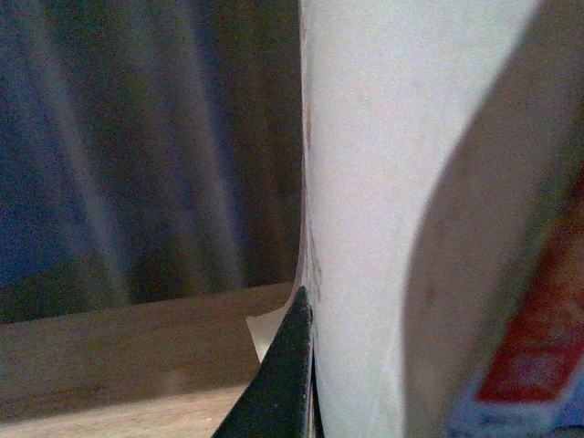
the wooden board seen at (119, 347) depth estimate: 313 millimeters.
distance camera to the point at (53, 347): 326 millimeters.
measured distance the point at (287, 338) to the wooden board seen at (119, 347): 292 millimeters.
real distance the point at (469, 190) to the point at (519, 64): 22 millimeters.
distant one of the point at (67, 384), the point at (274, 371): The point at (67, 384).
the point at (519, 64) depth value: 60 millimeters.
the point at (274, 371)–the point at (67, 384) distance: 281 millimeters.
